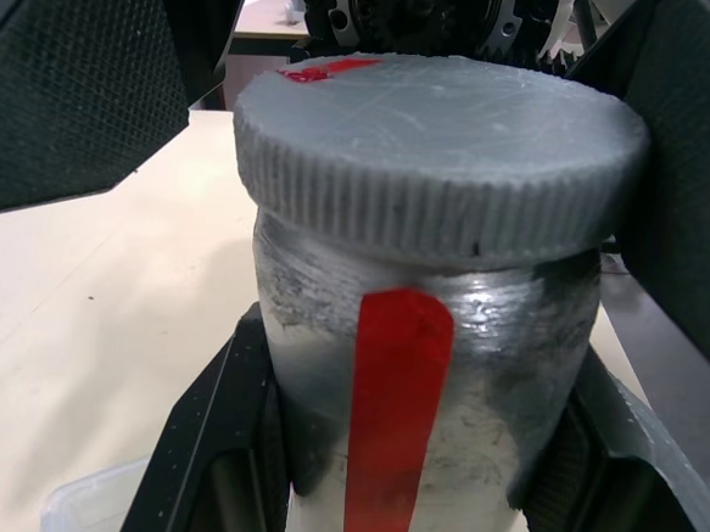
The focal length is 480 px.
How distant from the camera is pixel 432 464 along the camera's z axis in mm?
60

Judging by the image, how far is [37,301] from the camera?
1.168ft

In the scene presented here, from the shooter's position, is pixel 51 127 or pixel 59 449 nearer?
pixel 51 127

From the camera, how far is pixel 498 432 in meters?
0.059

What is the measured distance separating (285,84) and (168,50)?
1.9 centimetres

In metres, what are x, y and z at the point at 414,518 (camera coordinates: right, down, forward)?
(0.008, 0.035, 0.065)

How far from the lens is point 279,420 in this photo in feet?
0.223

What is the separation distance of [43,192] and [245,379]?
34mm

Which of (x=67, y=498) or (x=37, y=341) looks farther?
(x=37, y=341)

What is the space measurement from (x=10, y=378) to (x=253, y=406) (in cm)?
31.0

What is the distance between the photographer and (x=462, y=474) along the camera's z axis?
0.200ft

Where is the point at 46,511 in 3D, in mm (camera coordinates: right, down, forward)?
(-145, 116, 223)

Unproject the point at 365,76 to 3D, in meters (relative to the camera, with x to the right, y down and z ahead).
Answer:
(0.002, -0.026, 0.067)

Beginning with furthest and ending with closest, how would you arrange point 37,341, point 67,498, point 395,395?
point 37,341, point 67,498, point 395,395

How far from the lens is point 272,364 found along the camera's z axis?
0.068m

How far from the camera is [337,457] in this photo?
62mm

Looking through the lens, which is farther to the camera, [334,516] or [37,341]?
[37,341]

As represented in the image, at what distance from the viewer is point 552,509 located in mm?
66

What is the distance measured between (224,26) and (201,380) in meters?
0.057

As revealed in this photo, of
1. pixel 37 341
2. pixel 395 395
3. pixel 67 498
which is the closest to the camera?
pixel 395 395

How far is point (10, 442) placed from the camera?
25.7 centimetres

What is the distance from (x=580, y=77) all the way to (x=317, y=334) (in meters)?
0.053

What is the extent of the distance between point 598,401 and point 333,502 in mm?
39
